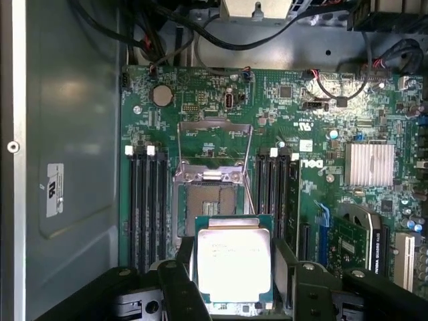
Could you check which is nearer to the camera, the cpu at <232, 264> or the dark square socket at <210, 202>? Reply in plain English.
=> In the comparison between the cpu at <232, 264> and the dark square socket at <210, 202>, the closer to the camera is the cpu.
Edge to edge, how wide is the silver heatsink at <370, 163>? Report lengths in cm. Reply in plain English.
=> In reality, the silver heatsink at <370, 163> is 4.7 cm wide.
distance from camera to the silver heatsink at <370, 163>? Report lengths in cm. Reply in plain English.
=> The camera's distance to the silver heatsink at <370, 163> comes out to 25.8 cm.
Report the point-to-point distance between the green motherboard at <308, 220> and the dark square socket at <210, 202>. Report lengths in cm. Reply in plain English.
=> The distance from the green motherboard at <308, 220> to the dark square socket at <210, 202> is 10.2 cm.
